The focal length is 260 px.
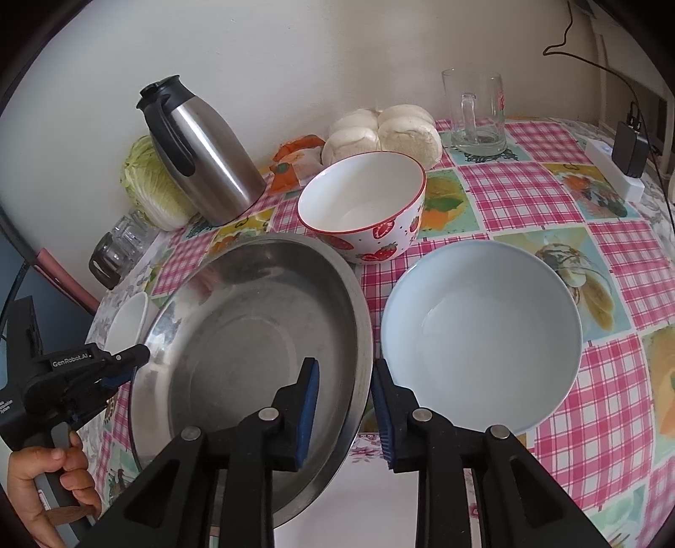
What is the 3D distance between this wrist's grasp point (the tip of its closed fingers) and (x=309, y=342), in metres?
0.04

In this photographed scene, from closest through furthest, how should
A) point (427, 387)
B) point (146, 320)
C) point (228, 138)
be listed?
point (427, 387) < point (146, 320) < point (228, 138)

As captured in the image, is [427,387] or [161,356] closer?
[427,387]

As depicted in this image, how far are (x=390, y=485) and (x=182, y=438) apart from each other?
0.408 feet

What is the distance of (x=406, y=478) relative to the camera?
4.90 inches

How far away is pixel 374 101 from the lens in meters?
0.38

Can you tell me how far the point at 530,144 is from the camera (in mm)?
261

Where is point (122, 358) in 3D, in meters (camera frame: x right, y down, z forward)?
(-0.192, 0.054, 0.162)

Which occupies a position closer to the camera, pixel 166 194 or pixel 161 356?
pixel 161 356

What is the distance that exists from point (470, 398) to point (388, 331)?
0.199 ft

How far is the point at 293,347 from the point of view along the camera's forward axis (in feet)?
0.56

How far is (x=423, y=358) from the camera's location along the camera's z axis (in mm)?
146

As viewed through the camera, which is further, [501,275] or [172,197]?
[172,197]

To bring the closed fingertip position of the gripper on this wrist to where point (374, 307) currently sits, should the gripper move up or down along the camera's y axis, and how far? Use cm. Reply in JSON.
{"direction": "up", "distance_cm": 2.8}

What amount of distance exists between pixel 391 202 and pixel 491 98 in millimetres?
199

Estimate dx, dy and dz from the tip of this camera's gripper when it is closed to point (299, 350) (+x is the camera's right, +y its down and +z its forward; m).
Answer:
(-0.029, -0.001, 0.038)

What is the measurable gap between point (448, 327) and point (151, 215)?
1.742ft

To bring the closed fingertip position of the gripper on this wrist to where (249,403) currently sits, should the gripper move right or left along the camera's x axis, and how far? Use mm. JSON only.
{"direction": "left", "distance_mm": 66}

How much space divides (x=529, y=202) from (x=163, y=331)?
1.297 ft

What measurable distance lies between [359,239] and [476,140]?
0.24 m

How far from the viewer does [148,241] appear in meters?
0.47

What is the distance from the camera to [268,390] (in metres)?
0.16

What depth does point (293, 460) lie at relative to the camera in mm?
64

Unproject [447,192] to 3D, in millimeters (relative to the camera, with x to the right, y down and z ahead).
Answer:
(114, -114, 249)

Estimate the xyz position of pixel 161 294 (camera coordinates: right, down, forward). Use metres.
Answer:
(-0.292, -0.004, 0.345)

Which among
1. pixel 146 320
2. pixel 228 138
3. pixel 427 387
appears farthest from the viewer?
pixel 228 138

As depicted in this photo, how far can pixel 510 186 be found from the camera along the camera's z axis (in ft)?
0.74
